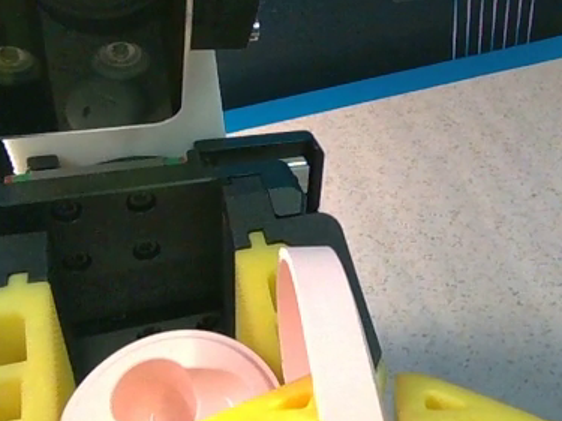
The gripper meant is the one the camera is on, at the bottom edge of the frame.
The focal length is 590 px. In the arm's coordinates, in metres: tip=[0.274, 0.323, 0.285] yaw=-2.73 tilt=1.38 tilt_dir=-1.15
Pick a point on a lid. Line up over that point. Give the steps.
Lid: at (331, 345)
Going straight down, the gripper lands at: (372, 403)
Gap right in the image ~ -0.005 m
Gap up in the image ~ -0.003 m
Image right, in the arm's axes = (cos(yaw), sin(yaw)) = (cos(-2.73), sin(-2.73)) = (-0.916, -0.400)
Image up, in the arm's axes = (-sin(yaw), cos(yaw)) = (0.400, -0.916)
Move = gap right * image right + gap up * image up = -0.005 * (-0.916, -0.400) + (-0.003) * (0.400, -0.916) = (0.003, 0.005) m
Goal = tip + move = (0.274, 0.323) + (0.003, 0.005) = (0.277, 0.328) m
Distance to move = sqrt(0.003**2 + 0.005**2) = 0.006 m
Already lined up (within 0.02 m)? 0.006 < 0.02, so yes
